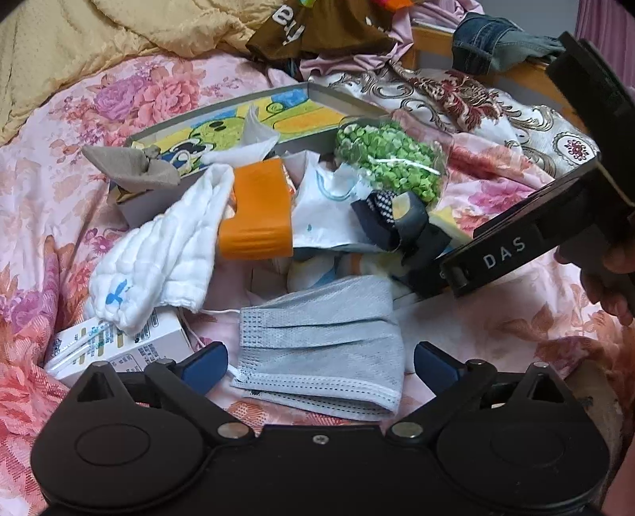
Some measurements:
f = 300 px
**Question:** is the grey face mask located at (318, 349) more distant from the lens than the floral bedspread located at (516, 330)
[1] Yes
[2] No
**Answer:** [2] No

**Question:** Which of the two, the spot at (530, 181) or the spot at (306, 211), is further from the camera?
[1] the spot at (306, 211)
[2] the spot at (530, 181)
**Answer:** [2] the spot at (530, 181)

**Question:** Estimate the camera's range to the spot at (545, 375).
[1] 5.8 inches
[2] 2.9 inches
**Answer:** [2] 2.9 inches

